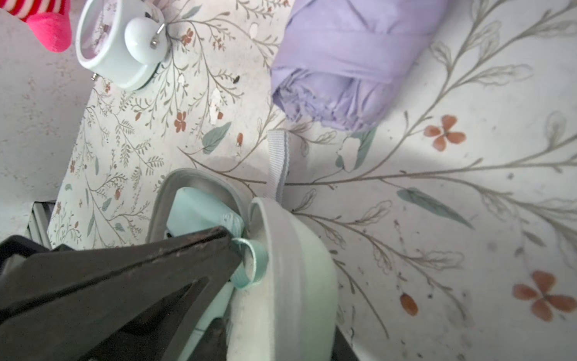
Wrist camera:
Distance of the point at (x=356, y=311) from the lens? Around 12.3 centimeters.
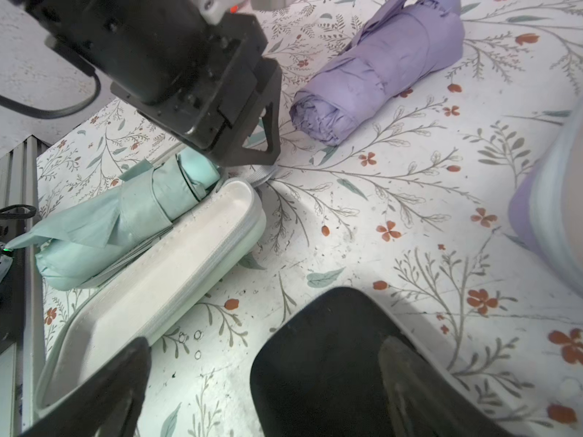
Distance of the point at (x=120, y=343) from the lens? Around 16.2 centimeters.
